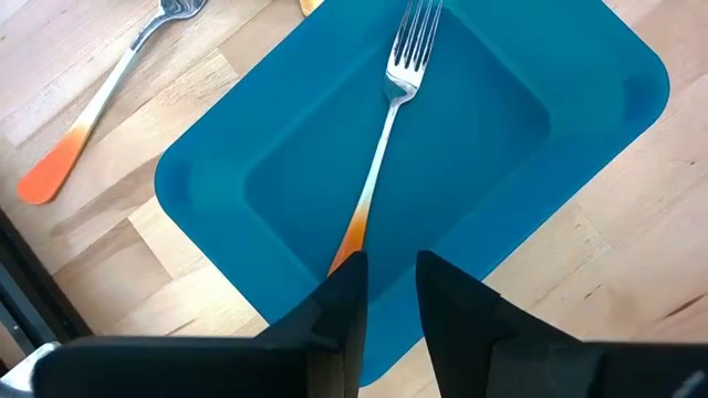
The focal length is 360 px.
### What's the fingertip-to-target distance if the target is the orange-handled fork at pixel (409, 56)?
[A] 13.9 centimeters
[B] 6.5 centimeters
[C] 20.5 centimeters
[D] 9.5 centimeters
A

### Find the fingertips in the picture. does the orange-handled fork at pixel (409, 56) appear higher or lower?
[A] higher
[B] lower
A

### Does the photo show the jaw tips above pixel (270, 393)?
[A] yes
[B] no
A

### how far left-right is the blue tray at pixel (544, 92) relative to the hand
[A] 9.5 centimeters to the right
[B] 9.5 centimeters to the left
A

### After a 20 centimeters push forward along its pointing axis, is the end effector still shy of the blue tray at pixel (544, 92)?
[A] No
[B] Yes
A

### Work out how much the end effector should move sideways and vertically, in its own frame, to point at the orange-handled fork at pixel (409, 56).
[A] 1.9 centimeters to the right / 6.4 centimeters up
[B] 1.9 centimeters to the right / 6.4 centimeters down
A

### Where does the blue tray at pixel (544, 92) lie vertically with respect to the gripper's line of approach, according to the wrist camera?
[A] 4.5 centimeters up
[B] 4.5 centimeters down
A

